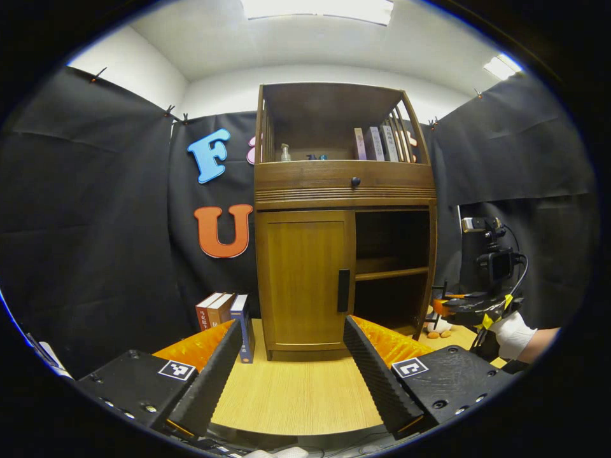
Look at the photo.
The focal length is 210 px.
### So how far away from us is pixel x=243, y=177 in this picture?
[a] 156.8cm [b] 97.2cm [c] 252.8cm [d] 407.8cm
b

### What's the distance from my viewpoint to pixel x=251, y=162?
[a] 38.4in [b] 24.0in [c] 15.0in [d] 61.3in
a

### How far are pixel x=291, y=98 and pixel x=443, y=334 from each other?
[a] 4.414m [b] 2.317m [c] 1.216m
c

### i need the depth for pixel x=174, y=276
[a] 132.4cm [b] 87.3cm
b

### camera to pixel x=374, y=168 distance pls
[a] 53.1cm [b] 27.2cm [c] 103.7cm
a

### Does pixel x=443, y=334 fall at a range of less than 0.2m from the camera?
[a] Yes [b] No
b

